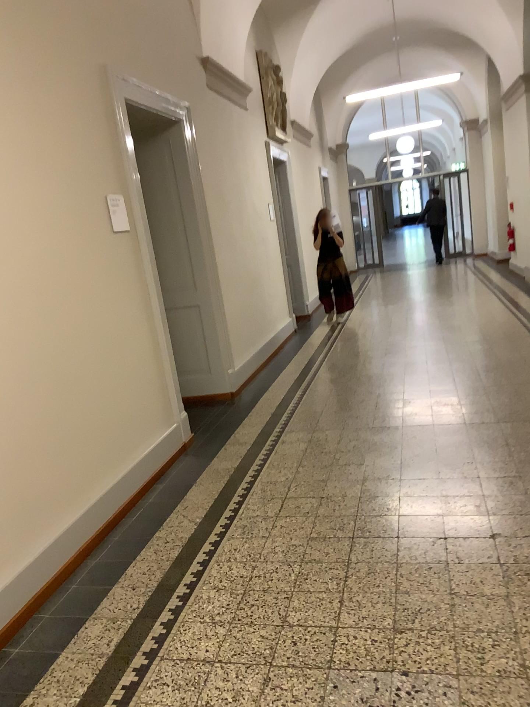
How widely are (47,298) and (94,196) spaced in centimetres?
82

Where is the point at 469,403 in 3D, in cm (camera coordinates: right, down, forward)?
(144, 37, 417)

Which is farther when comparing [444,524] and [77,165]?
[77,165]

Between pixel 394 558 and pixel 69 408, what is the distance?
1.68 meters

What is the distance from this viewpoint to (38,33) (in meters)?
2.95

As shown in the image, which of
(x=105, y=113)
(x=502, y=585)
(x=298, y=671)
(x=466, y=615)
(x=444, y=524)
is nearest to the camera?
(x=298, y=671)

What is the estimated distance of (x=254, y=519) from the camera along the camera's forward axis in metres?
2.97

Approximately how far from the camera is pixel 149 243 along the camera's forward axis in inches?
155

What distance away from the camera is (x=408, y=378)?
16.2 ft

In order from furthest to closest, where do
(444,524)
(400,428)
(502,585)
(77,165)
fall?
(400,428)
(77,165)
(444,524)
(502,585)

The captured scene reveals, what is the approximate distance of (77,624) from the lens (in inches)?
91.8

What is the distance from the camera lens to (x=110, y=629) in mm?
2266

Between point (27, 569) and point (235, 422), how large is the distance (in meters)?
2.20

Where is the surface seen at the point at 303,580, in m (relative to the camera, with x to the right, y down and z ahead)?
(0.15, 0.93, 2.40)

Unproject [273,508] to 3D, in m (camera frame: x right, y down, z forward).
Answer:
(0.04, 0.82, 3.06)

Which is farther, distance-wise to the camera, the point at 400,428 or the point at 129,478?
the point at 400,428

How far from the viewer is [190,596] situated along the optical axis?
94.5 inches

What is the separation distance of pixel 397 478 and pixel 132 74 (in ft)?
10.1

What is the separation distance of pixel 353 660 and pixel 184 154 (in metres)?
4.04

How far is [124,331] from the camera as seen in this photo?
3.54 metres

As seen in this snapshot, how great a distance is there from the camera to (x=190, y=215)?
193 inches

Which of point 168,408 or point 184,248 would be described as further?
point 184,248

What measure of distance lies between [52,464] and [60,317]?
711 mm
